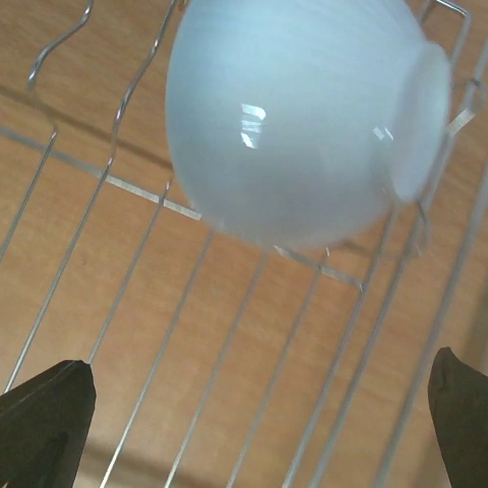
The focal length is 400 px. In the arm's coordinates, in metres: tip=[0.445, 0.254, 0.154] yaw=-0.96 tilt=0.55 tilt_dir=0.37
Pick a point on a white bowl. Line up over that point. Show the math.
White bowl: pixel (308, 106)
Where the gripper would land: (229, 317)
Offset right in the picture ≈ 0.017 m
Offset up in the picture ≈ 0.076 m
Picture right, in the arm's axes = (cos(yaw), sin(yaw)) = (cos(-0.96), sin(-0.96)) = (0.574, -0.819)
Picture up, in the arm's axes = (-sin(yaw), cos(yaw)) = (0.819, 0.574)
Move = offset right · picture right + offset up · picture up = 0.017 · (0.574, -0.819) + 0.076 · (0.819, 0.574) = (0.072, 0.030) m
Target = tip + move = (0.445, 0.254) + (0.072, 0.030) = (0.517, 0.284) m
Distance to move = √(0.072² + 0.030²) = 0.078 m
Lined up to begin with (within 0.02 m)? 0.078 ≥ 0.02, so no
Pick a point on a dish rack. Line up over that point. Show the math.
Dish rack: pixel (412, 229)
Where the gripper would land: (229, 317)
Offset right in the picture ≈ 0.114 m
Offset up in the picture ≈ 0.053 m
Picture right, in the arm's axes = (cos(yaw), sin(yaw)) = (cos(-0.96), sin(-0.96)) = (0.574, -0.819)
Picture up, in the arm's axes = (-sin(yaw), cos(yaw)) = (0.819, 0.574)
Move = offset right · picture right + offset up · picture up = 0.114 · (0.574, -0.819) + 0.053 · (0.819, 0.574) = (0.109, -0.063) m
Target = tip + move = (0.445, 0.254) + (0.109, -0.063) = (0.554, 0.191) m
Distance to move = √(0.109² + (-0.063)²) = 0.126 m
Lined up to begin with (within 0.02 m)? 0.126 ≥ 0.02, so no
